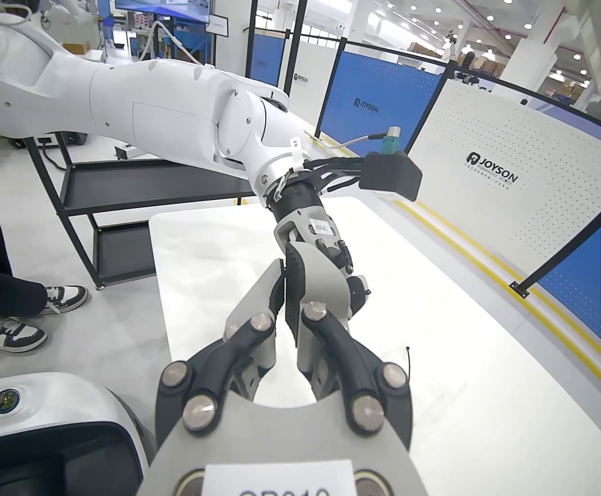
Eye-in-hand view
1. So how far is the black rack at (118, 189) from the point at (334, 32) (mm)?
Approx. 5171 mm
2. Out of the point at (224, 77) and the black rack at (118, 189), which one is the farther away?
The black rack at (118, 189)
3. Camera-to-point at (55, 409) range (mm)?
Approx. 386 mm
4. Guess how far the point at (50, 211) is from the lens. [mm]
Approx. 1058 mm
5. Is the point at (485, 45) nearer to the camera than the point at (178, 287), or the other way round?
The point at (178, 287)
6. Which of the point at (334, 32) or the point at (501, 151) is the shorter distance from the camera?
The point at (501, 151)
